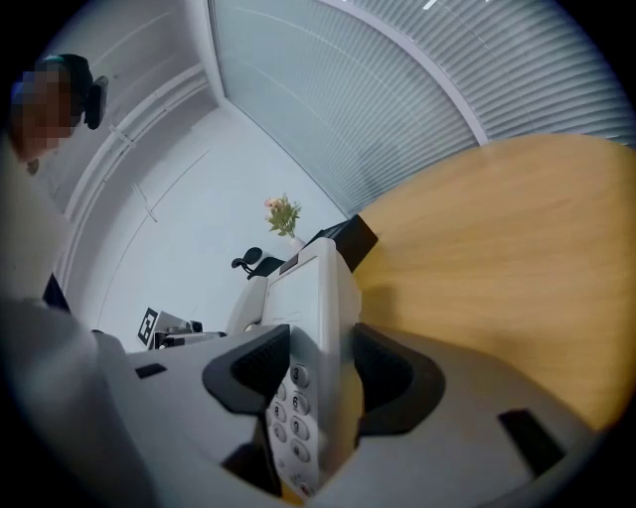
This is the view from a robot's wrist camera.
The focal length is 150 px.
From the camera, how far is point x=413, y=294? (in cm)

Around 15.3 centimeters.

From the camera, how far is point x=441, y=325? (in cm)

Around 10.1 centimeters.

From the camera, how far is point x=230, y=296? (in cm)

Around 133.3 centimeters.

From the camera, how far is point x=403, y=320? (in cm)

Around 13.6 centimeters.

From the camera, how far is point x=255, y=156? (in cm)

Around 130.1 centimeters.

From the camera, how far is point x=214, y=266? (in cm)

Around 128.8 centimeters.

